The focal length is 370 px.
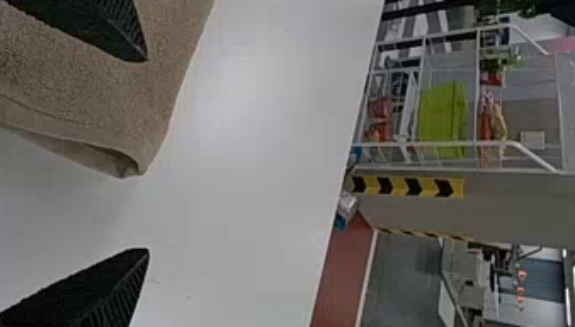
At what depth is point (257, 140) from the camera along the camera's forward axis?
1.455ft

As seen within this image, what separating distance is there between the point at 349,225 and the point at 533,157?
1.60 m

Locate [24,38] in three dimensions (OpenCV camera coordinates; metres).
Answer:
(-0.162, -0.077, 0.227)

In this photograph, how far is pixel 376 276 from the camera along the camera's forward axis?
3.44 m

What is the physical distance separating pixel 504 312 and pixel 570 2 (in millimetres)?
9808

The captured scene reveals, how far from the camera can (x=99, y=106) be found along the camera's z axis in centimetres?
26.2

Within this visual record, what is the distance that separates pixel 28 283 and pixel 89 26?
0.579 ft

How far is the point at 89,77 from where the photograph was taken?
26.2cm

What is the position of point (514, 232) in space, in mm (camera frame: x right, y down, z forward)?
(1543, 468, 2474)

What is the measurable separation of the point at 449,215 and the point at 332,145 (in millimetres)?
2233

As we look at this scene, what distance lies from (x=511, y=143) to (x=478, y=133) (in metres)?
0.17

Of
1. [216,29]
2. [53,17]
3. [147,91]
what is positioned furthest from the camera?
[216,29]

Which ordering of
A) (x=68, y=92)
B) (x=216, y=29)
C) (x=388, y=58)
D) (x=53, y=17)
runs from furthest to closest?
(x=388, y=58)
(x=216, y=29)
(x=68, y=92)
(x=53, y=17)

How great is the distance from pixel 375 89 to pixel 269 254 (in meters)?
2.23

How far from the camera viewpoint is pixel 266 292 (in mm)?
463

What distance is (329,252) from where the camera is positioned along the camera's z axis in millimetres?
2665

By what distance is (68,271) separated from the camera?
26.1cm

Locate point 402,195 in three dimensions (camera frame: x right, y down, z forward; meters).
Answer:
(0.764, 0.209, 2.448)

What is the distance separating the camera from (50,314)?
0.13 metres

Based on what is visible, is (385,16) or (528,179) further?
(385,16)

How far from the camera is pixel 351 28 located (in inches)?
27.11

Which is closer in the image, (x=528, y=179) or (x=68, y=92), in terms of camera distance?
(x=68, y=92)

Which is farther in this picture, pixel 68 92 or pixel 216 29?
pixel 216 29
